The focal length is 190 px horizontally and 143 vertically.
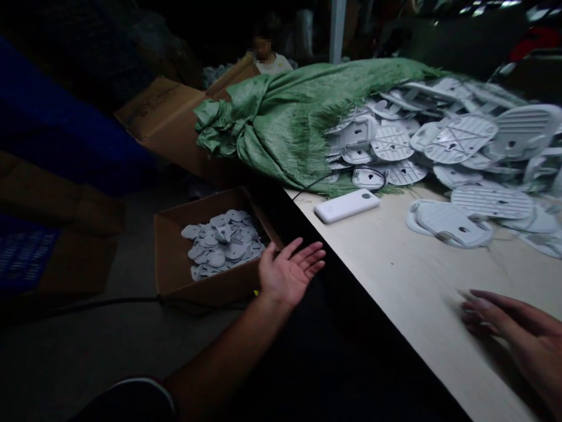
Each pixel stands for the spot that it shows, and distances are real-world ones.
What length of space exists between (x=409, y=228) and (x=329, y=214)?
0.173 metres

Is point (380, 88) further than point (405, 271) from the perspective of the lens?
Yes

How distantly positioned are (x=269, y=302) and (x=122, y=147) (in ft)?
6.436

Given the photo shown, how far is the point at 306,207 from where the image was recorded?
0.492 meters

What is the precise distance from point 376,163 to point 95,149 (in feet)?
6.492

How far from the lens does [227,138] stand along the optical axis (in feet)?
2.109

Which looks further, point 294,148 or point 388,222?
point 294,148

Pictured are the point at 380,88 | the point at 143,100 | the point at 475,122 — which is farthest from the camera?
the point at 143,100

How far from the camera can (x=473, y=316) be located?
29.5cm

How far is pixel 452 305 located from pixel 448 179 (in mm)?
330

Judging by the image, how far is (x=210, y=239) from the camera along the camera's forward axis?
115.4 centimetres

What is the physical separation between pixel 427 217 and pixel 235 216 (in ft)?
3.381

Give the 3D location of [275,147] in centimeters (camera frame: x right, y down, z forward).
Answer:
(-1.5, -22.1, 49.1)

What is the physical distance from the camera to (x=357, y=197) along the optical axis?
454 mm

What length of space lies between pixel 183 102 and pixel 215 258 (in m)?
1.007

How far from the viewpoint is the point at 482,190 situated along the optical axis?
0.413 meters

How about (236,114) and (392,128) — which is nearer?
(392,128)

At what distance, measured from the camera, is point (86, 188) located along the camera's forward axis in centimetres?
134.7

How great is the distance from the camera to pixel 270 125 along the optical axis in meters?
0.493

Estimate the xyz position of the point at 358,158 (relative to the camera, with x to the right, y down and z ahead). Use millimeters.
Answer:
(198, -178, 481)

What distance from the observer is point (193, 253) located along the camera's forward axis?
3.761 ft

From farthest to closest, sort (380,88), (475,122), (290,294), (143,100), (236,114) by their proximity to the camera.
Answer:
1. (143,100)
2. (236,114)
3. (380,88)
4. (475,122)
5. (290,294)

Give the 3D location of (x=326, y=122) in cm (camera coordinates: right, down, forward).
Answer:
(11.2, -28.5, 45.7)
